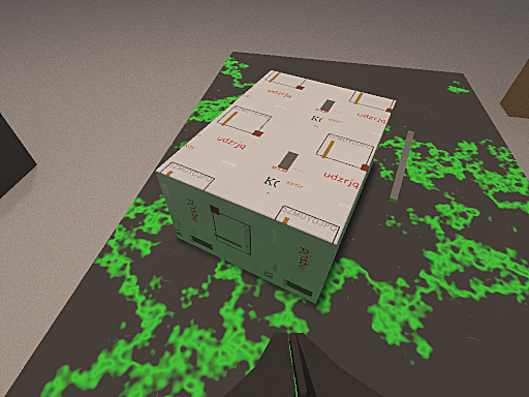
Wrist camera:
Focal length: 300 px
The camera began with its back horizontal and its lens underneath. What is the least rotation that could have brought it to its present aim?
43°
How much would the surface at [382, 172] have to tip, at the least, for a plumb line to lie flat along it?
90°
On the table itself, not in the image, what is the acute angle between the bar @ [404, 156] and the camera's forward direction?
25°
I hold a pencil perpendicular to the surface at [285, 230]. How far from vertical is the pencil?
89°
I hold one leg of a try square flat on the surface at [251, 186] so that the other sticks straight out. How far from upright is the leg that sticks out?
0°
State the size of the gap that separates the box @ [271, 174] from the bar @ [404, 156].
3.4 cm
